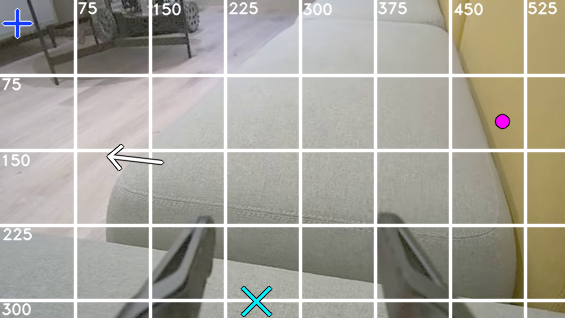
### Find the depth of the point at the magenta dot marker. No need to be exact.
0.6 m

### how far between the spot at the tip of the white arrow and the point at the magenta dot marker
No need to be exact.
1.1 m

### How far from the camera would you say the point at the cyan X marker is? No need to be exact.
0.3 m

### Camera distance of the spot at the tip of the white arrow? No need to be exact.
1.3 m

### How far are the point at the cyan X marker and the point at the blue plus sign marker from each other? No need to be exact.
2.4 m

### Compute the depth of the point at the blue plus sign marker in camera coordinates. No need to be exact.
2.1 m

